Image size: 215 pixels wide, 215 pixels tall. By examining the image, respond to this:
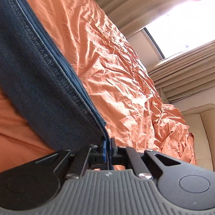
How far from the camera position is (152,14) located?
3.802ft

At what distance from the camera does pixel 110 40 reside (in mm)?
731

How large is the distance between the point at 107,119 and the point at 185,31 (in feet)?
5.98

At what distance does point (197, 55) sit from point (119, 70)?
4.551ft

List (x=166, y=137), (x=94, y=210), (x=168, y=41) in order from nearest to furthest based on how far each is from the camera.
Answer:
(x=94, y=210) < (x=166, y=137) < (x=168, y=41)

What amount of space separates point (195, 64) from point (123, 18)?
1.16 metres

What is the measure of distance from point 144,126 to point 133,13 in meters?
1.46

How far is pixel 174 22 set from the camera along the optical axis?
1.26 meters

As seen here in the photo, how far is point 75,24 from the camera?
49.6 centimetres

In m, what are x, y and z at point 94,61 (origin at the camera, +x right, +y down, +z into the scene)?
(-0.053, -0.191, 0.490)

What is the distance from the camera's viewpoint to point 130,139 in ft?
1.65

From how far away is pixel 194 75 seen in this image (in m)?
1.44

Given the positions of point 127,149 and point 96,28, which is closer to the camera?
point 127,149

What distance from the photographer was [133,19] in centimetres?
129.8

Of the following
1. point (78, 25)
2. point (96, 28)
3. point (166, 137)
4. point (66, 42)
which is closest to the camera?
point (66, 42)

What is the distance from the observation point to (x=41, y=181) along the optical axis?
0.05 metres

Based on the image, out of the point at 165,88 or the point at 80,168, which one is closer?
the point at 80,168

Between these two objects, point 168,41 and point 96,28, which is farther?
point 168,41

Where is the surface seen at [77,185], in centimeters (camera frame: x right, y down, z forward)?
(-1.4, 3.6, 4.8)

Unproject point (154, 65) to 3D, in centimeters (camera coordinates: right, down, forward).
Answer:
(65.7, -59.8, 159.0)

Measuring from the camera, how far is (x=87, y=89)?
434 mm

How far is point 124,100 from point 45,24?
500mm

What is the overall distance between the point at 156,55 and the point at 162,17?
0.61 metres
